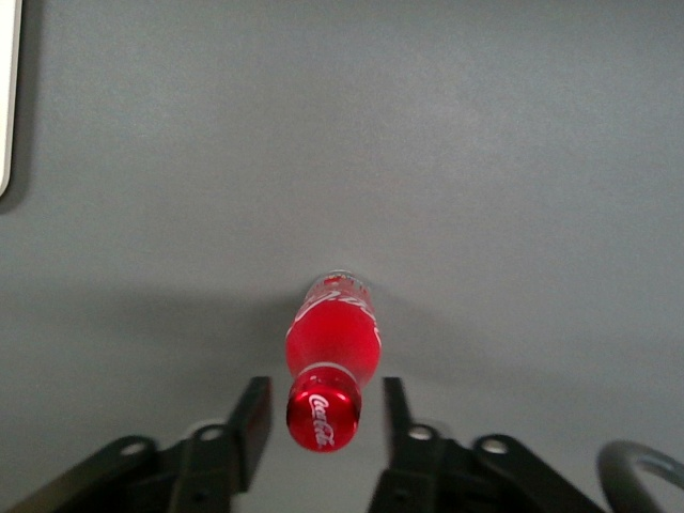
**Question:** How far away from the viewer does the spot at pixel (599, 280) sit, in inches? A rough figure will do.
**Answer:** About 12 inches from the camera.

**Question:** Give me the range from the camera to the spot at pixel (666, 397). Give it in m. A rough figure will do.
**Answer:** Approximately 0.33 metres.

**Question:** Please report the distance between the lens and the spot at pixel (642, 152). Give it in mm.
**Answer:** Roughly 307 millimetres from the viewpoint.

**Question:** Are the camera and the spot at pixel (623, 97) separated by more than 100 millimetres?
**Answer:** Yes

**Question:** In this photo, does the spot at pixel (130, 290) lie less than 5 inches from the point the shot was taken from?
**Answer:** No

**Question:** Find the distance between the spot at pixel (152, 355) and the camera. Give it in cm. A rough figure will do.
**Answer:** Estimated at 32 centimetres.

